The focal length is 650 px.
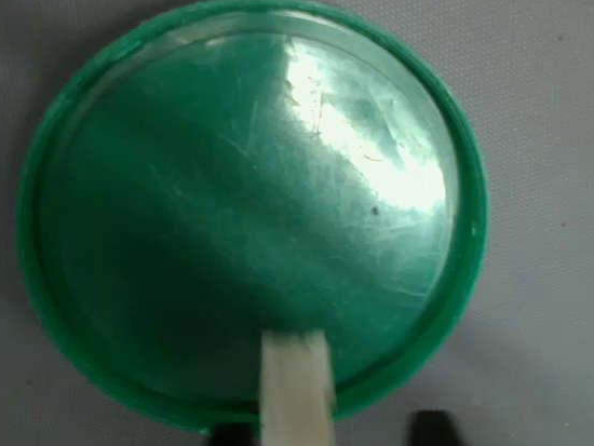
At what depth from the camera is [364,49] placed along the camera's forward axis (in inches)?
4.75

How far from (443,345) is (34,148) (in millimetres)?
94

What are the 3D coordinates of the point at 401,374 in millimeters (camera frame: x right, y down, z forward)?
(22, 32, 141)

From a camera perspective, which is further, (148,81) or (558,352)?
(558,352)

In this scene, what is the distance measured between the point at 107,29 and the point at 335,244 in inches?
2.31

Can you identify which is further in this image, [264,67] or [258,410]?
[258,410]

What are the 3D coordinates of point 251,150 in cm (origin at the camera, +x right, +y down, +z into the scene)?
(-0.9, -1.4, 12.4)

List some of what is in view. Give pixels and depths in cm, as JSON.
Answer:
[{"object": "white terminal", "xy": [297, 394], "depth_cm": 11.8}, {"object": "green lid", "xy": [173, 225], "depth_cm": 12.7}]

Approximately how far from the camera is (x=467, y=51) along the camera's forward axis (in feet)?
0.415

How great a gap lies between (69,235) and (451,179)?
0.075m

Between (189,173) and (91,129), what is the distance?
1.9cm

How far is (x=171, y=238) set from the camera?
0.128 m

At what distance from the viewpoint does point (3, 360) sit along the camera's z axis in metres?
0.137

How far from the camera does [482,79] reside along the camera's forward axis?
0.129 metres

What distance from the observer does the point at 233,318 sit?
135 mm

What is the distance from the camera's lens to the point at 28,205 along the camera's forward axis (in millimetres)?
121

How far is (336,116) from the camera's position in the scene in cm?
12.4

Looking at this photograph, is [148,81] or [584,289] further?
[584,289]
